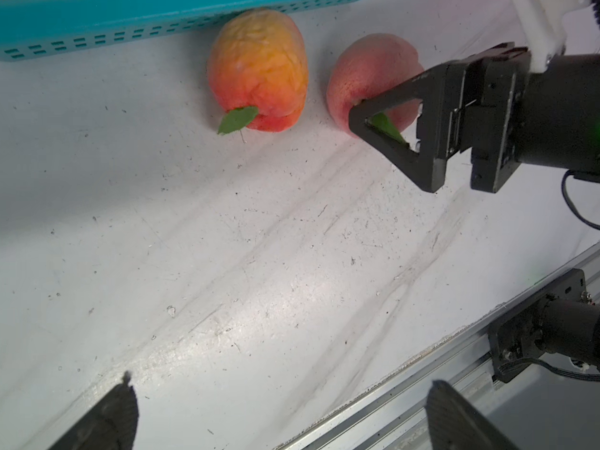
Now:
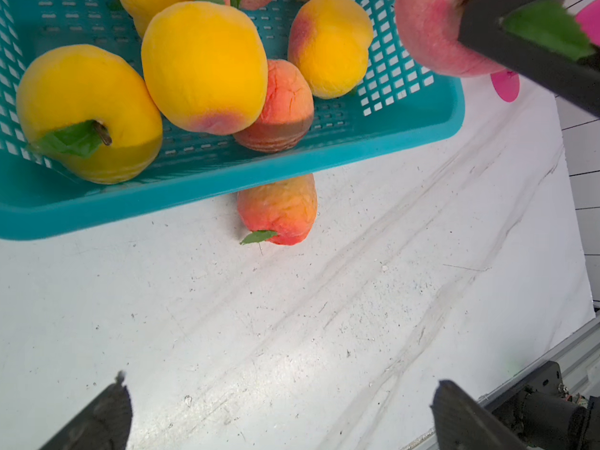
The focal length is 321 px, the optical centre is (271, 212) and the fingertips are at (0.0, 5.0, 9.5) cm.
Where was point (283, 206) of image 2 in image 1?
[262, 68]
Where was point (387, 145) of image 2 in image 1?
out of view
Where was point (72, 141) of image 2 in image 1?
out of view
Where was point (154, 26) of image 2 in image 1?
out of view
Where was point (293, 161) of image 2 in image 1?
out of view
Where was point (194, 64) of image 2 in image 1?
out of view
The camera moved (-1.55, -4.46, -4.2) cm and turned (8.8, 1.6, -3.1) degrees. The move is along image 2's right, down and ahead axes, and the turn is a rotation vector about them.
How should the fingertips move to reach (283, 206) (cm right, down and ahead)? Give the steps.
In image 1: (262, 68)
Lens distortion: small, but non-square pixels can throw off triangulation
Depth by eye ≈ 23.6 cm
Right of the camera = (x - centre x) · depth / focal length = (283 - 271) · 23.6 / 321 = 0.9 cm
Down from the camera = (y - centre y) · depth / focal length = (206 - 212) · 23.6 / 321 = -0.4 cm
Offset = (right, down, depth) - fingertips = (0.9, -0.4, 23.6) - (0.0, 5.0, 9.5) = (0.9, -5.4, 14.1) cm
Between the fingers? no
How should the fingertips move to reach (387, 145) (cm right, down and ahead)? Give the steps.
In image 1: out of view, so can't triangulate
Depth by eye ≈ 23.4 cm
Right of the camera ≈ 8.4 cm
Down from the camera ≈ -4.6 cm
Offset = (right, down, depth) - fingertips = (8.4, -4.6, 23.4) - (0.0, 5.0, 9.5) = (8.4, -9.6, 13.9) cm
Between the fingers? no
